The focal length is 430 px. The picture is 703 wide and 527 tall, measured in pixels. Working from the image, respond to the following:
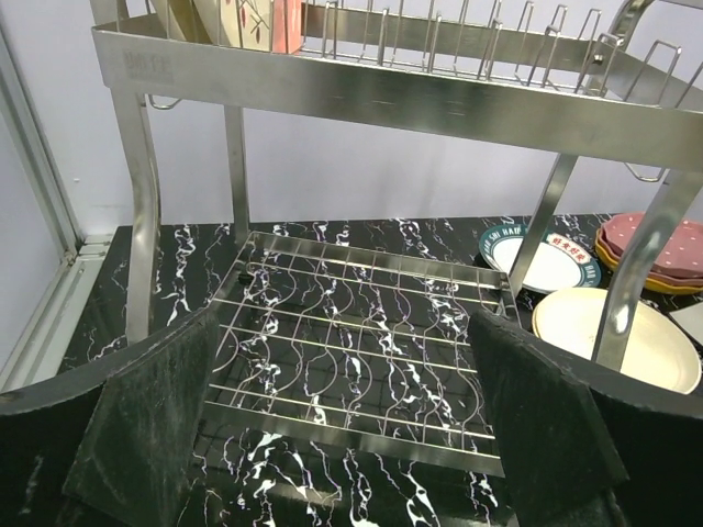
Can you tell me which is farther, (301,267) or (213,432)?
(301,267)

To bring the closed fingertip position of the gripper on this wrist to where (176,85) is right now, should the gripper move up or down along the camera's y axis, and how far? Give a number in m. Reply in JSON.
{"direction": "up", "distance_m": 0.122}

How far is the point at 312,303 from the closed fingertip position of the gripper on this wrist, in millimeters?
471

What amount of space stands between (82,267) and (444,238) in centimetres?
60.5

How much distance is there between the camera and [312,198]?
766 mm

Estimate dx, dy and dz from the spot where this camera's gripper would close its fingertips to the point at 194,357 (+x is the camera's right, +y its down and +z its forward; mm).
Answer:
(-43, 6, -27)

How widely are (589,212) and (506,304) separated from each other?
0.465 metres

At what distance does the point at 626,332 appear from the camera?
0.324m

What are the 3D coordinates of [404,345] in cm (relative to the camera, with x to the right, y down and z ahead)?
(6.9, 10.3, 57.0)

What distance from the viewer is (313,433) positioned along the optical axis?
388mm

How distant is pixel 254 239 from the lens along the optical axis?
65.4 centimetres

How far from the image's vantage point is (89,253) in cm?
69.1

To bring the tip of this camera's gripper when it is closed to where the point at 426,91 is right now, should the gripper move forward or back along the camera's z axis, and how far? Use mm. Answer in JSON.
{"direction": "forward", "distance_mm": 72}

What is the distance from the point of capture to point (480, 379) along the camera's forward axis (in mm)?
139

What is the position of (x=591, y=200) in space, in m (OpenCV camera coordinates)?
(0.504, -0.142, 0.898)

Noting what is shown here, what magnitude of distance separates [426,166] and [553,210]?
308mm

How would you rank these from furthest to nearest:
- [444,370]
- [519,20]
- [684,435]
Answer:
[519,20], [444,370], [684,435]

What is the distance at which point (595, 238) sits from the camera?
787 millimetres

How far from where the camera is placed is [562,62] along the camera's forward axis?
418mm

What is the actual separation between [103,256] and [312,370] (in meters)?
0.411

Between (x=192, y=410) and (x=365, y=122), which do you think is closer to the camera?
(x=192, y=410)

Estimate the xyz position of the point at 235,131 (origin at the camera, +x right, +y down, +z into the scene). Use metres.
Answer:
(-0.142, -0.165, 0.515)

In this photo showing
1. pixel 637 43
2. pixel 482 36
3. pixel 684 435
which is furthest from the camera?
pixel 637 43

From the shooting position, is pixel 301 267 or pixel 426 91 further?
pixel 301 267

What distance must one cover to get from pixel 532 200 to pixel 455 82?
720 mm

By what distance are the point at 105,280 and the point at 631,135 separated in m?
0.646

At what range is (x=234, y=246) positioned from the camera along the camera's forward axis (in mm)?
711
